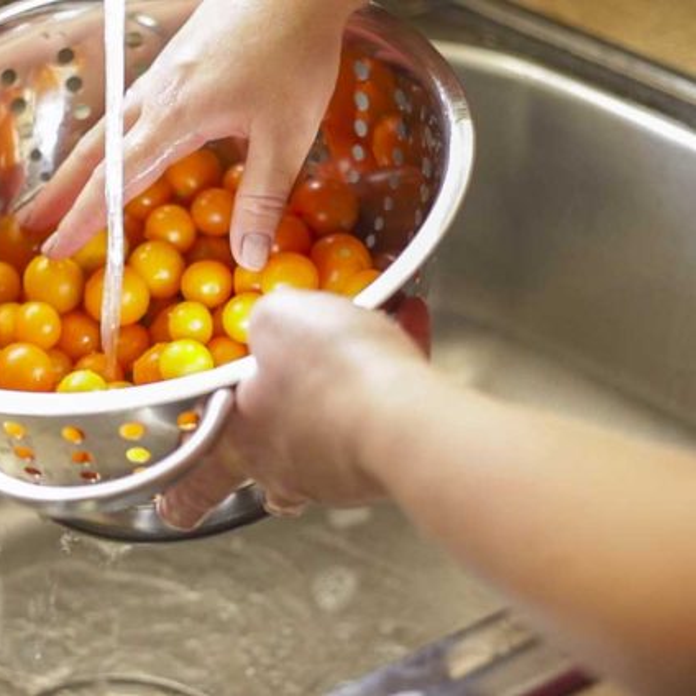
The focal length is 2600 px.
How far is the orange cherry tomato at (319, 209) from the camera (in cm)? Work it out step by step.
Edge pixels: (288, 206), (358, 206)
Physical size ≈ 2.6 cm
Apparent size = 358 - 288 = 70 px
Depth = focal length × physical size / apparent size = 2600 × 2.6 / 70 = 96.6 cm
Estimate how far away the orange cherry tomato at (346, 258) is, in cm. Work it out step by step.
Edge pixels: (317, 269), (369, 252)
Physical size ≈ 2.1 cm
Apparent size = √((369 - 317)² + (269 - 252)²) = 55 px
Depth = focal length × physical size / apparent size = 2600 × 2.1 / 55 = 99.3 cm
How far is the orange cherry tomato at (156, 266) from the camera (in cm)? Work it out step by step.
Edge pixels: (156, 240), (156, 298)
Physical size ≈ 2.2 cm
Apparent size = 298 - 240 = 58 px
Depth = focal length × physical size / apparent size = 2600 × 2.2 / 58 = 98.6 cm
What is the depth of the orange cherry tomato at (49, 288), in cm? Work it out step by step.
Edge pixels: (22, 283), (84, 283)
Physical size ≈ 2.3 cm
Apparent size = 84 - 22 = 62 px
Depth = focal length × physical size / apparent size = 2600 × 2.3 / 62 = 96.5 cm
